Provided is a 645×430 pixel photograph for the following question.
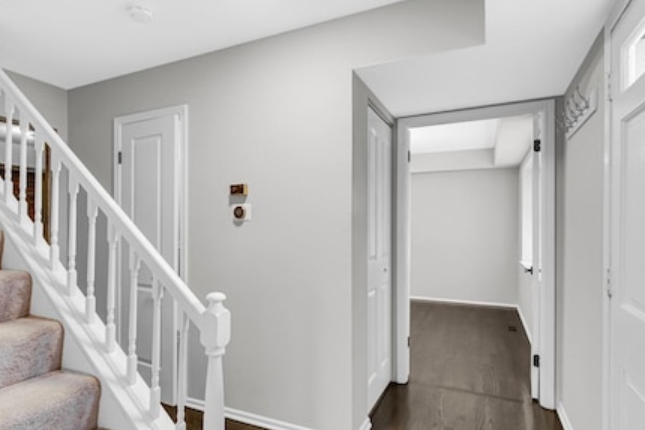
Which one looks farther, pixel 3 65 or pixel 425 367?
pixel 425 367

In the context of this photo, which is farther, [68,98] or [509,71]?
[68,98]

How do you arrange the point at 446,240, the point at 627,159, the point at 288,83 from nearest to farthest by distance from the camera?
the point at 627,159, the point at 288,83, the point at 446,240

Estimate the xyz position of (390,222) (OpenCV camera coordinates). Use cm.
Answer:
(54, 7, 327)

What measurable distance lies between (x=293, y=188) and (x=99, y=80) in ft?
6.41

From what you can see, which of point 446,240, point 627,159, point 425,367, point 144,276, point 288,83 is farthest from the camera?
point 446,240

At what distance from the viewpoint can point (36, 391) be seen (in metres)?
1.35

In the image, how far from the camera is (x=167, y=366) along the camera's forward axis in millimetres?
2750

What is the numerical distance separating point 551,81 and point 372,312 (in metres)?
1.83

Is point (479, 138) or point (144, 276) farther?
point (479, 138)

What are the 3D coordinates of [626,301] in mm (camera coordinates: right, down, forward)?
(1127, 331, 1560)

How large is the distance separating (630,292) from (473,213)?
5.39m

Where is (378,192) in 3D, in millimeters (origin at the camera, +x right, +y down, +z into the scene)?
(393, -155, 2908)

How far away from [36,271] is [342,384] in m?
1.69

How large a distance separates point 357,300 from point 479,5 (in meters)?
1.63

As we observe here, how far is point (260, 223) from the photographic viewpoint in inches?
96.9

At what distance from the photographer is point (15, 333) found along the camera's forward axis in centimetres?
147

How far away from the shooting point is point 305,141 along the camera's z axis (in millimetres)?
2354

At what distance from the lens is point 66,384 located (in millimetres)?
1438

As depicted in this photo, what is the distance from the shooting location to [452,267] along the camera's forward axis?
686 centimetres

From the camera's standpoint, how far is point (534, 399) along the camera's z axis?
296cm

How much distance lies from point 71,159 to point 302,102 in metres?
1.27

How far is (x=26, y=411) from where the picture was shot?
1.24m
